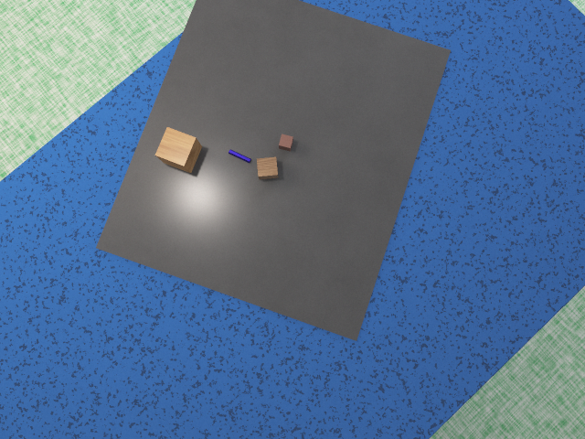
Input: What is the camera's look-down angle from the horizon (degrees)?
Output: 83
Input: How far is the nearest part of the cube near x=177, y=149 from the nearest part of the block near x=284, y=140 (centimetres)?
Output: 13
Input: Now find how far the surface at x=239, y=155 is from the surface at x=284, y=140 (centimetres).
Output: 8
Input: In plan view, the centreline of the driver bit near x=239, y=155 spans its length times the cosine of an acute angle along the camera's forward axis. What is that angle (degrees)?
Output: 67
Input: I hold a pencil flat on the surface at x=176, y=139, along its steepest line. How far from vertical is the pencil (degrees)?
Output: 90
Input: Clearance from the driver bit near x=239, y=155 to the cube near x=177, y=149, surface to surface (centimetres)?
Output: 5
